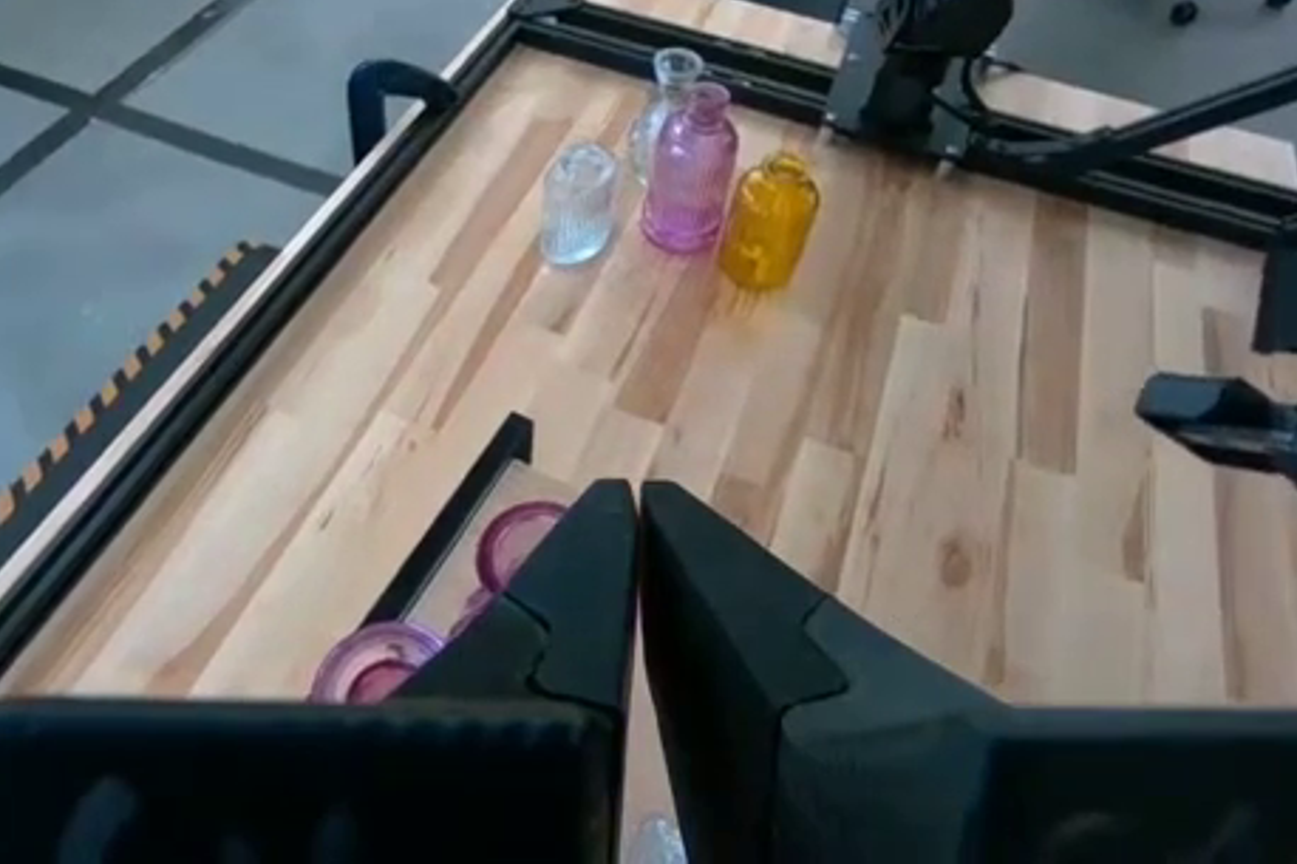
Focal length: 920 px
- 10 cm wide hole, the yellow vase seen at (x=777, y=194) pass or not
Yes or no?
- yes
